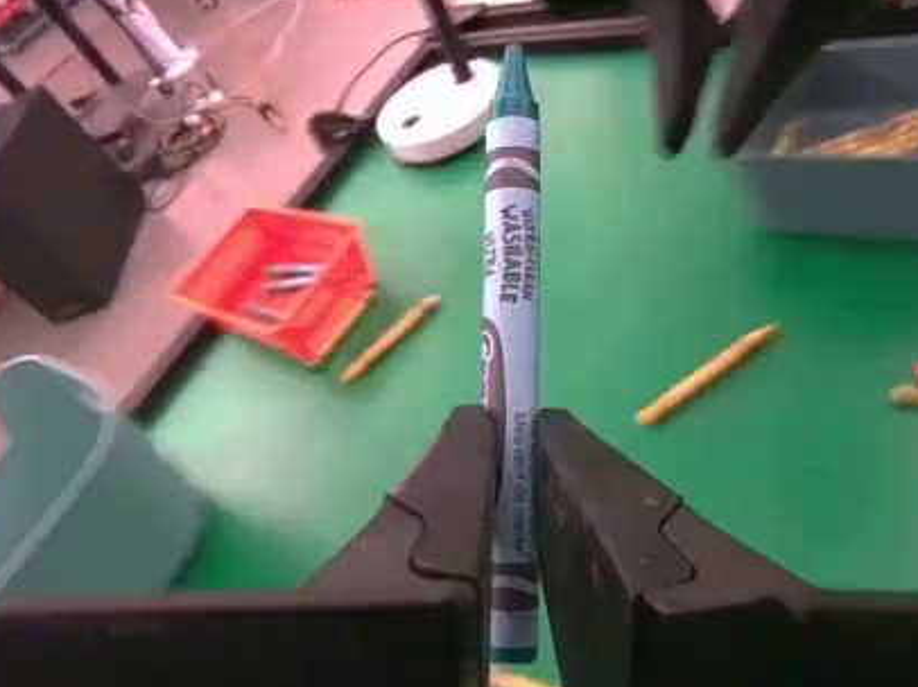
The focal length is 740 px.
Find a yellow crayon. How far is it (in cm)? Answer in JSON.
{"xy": [765, 333], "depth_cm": 41.8}
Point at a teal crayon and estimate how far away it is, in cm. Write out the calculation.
Pixel: (514, 127)
Edges: (511, 46), (511, 663)
Span in the image = 663 - 46 = 617 px
Physical span ~ 9.4 cm
Depth = focal length * physical span / span in the image = 740 * 9.4 / 617 = 11.3 cm
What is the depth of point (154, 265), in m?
2.544
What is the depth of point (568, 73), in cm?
68.2
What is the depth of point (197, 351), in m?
0.645
